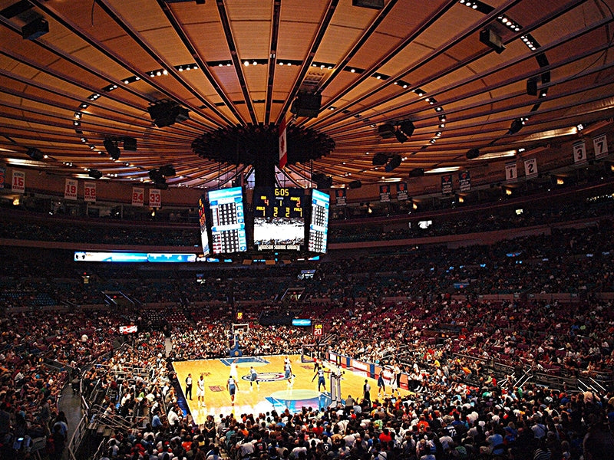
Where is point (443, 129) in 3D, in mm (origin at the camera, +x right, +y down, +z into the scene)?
(5482, -4030, 18047)

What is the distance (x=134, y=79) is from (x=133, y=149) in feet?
17.1

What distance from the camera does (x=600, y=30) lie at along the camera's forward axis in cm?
1160

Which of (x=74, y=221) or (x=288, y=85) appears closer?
(x=288, y=85)

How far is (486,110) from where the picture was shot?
53.8 ft

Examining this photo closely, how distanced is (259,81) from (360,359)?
21893 mm

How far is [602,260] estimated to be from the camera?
31.1 meters

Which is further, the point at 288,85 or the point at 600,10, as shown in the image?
the point at 288,85

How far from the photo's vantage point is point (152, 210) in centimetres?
5053

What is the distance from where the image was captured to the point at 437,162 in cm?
2586

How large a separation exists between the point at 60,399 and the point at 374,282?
1308 inches

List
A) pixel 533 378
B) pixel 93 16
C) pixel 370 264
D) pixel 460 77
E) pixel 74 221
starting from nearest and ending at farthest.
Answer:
pixel 93 16 < pixel 460 77 < pixel 533 378 < pixel 74 221 < pixel 370 264

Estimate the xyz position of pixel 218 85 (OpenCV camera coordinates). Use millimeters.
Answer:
(-2752, -4491, 13922)

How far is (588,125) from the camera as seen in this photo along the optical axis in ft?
69.1

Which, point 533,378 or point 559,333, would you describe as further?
point 559,333

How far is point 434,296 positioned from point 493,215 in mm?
11574

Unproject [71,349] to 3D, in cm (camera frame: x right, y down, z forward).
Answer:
(-1438, 730, 2742)

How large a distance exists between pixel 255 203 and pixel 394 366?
47.7 ft

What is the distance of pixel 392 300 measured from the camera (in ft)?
143

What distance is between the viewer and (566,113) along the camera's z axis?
18.2 metres

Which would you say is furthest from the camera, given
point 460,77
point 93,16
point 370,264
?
point 370,264

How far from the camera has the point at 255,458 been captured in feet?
33.4

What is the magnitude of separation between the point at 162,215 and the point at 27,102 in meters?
37.1
